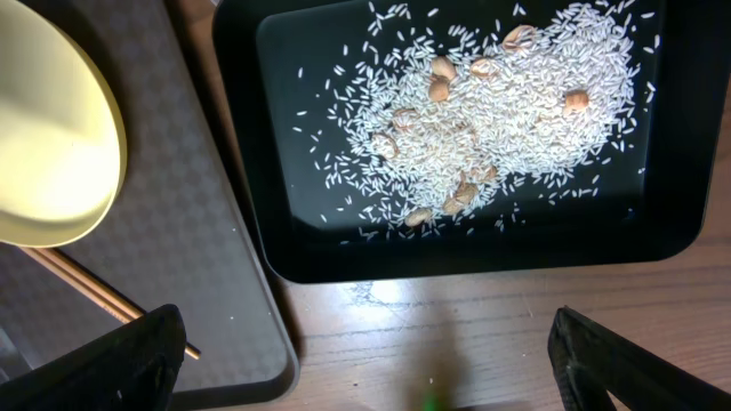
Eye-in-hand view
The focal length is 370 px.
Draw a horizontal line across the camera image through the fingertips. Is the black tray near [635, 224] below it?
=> No.
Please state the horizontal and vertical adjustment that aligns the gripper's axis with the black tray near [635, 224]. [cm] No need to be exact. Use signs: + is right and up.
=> [19, -5]
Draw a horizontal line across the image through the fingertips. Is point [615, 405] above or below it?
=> Below.
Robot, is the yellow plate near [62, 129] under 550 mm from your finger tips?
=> Yes.
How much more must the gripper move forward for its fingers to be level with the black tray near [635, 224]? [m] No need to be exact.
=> 0.16
